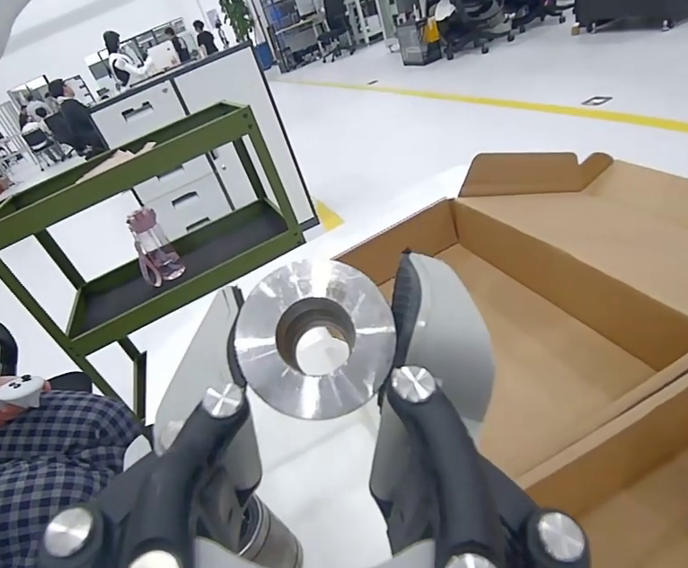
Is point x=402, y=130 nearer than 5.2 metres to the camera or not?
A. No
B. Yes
B
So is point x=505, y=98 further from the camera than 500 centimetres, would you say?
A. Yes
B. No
B
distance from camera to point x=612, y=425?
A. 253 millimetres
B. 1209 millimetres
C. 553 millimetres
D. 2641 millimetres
A
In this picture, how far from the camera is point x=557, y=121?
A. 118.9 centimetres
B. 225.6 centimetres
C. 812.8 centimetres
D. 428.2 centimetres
B
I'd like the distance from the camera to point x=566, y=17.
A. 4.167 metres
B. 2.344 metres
A
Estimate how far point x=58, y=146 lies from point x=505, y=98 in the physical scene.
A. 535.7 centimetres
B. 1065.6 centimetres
A
